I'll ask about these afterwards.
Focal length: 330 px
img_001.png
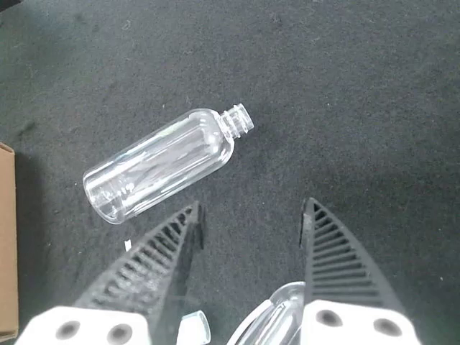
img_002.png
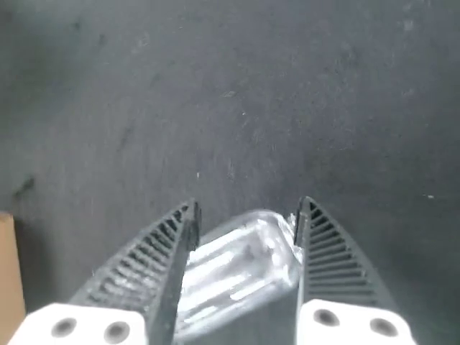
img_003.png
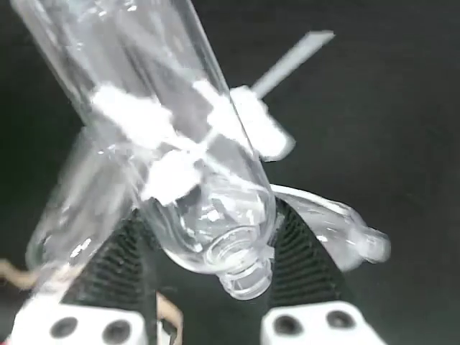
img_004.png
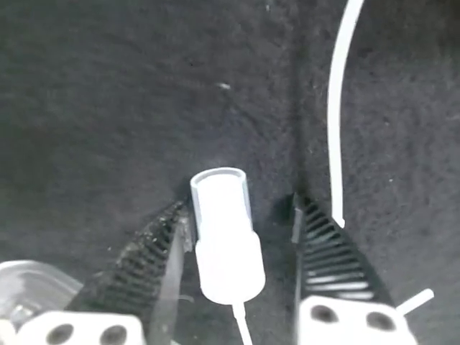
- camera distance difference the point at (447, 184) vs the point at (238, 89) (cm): 2.3
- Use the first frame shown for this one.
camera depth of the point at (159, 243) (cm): 10.8
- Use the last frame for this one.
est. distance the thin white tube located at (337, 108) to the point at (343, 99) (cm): 0.3
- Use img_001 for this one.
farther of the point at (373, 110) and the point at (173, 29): point at (173, 29)
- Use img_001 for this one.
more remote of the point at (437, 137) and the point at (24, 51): point at (24, 51)
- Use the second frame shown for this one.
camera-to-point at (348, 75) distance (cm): 18.0
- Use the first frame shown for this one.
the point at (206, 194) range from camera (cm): 21.7
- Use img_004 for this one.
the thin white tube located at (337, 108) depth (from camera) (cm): 10.7
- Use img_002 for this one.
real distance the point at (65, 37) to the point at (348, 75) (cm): 20.4
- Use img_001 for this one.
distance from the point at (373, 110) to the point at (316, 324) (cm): 17.0
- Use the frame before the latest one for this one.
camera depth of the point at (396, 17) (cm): 18.1
